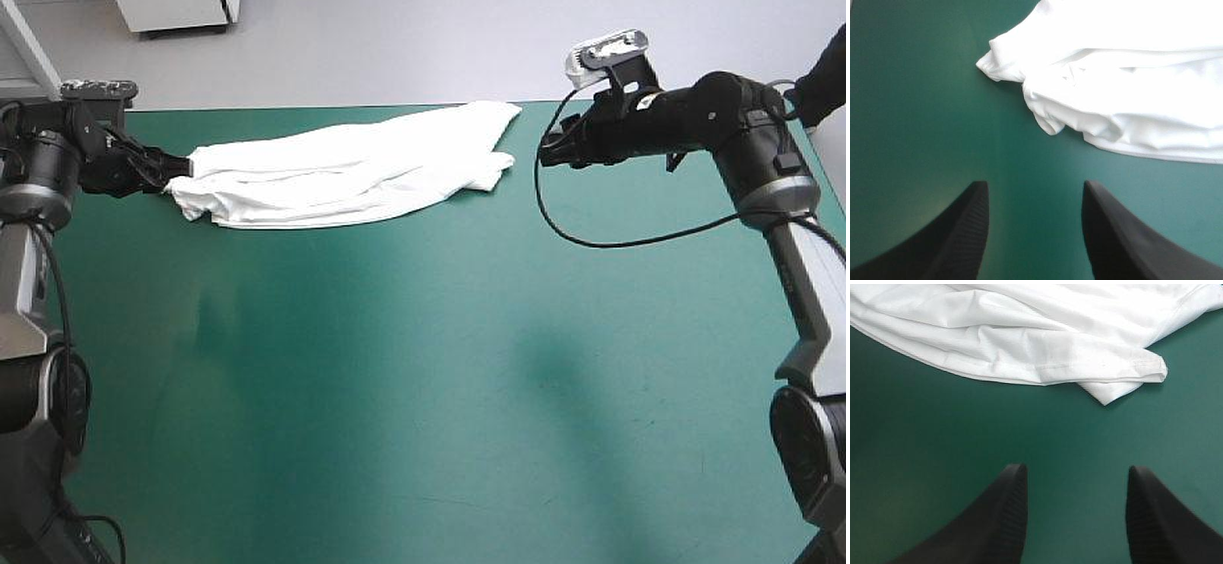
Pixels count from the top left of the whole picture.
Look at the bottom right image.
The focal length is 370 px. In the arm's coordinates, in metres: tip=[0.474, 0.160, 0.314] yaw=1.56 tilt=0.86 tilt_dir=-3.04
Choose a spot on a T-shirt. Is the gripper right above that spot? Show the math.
T-shirt: at (1005, 312)
Spot straight below the gripper: (1105, 556)
Offset right in the picture ≈ -0.103 m
Offset up in the picture ≈ 0.242 m
Picture right, in the arm's axes = (cos(yaw), sin(yaw)) = (cos(1.56), sin(1.56)) = (0.011, 1.000)
Picture up, in the arm's axes = (-sin(yaw), cos(yaw)) = (-1.000, 0.011)
Move = offset right · picture right + offset up · picture up = -0.103 · (0.011, 1.000) + 0.242 · (-1.000, 0.011) = (-0.243, -0.100) m
Goal = tip + move = (0.474, 0.160) + (-0.243, -0.100) = (0.231, 0.060) m
Distance to move = √((-0.243)² + (-0.100)²) = 0.263 m
Lined up (within 0.02 m)? 0.263 ≥ 0.02, so no
